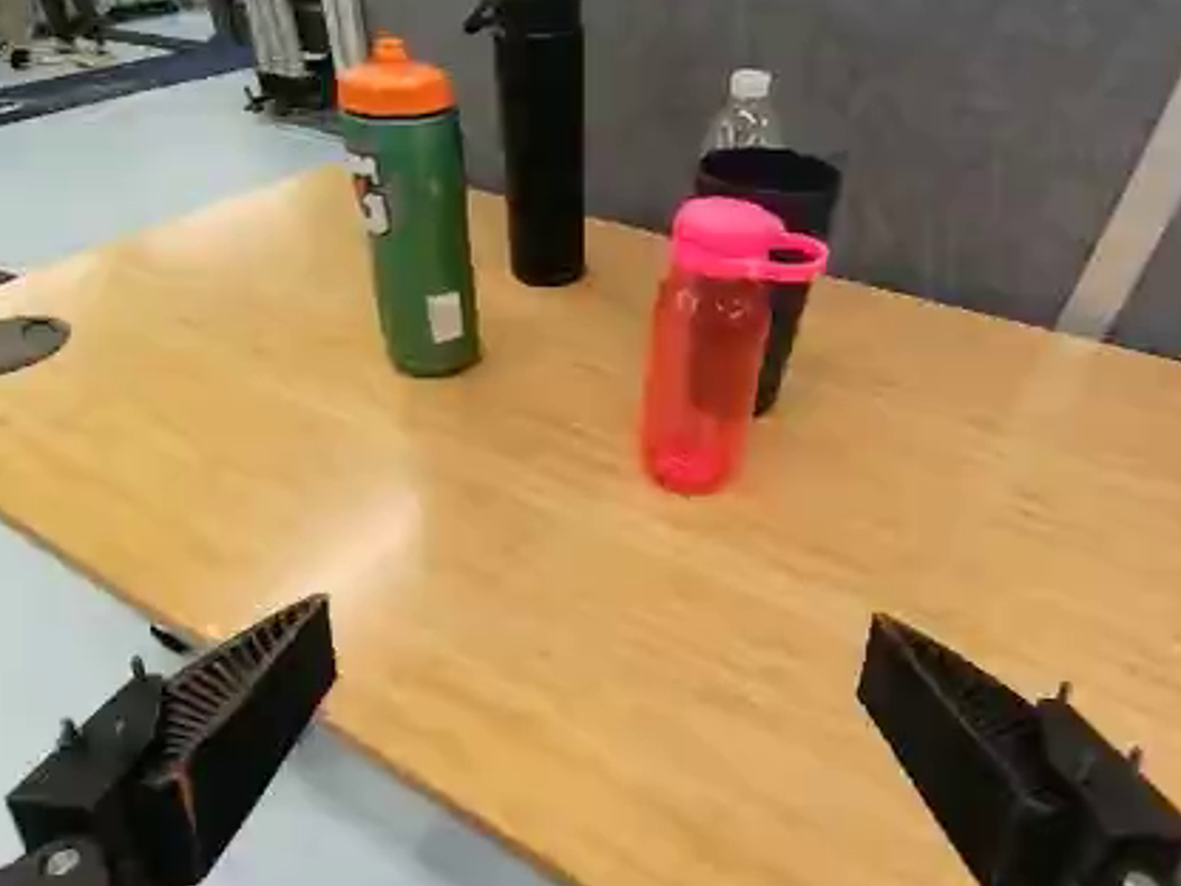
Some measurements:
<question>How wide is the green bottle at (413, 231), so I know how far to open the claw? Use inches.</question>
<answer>2.8 in or so.</answer>
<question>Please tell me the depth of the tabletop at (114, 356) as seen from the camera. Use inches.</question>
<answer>Approximately 20.8 in.</answer>
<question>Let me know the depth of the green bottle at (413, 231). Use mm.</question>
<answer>Depth: 447 mm.</answer>
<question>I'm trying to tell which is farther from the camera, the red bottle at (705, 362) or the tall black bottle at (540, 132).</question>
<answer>Probably the tall black bottle.</answer>
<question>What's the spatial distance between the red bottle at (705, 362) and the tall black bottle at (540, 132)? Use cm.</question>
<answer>My estimate is 30.5 cm.</answer>
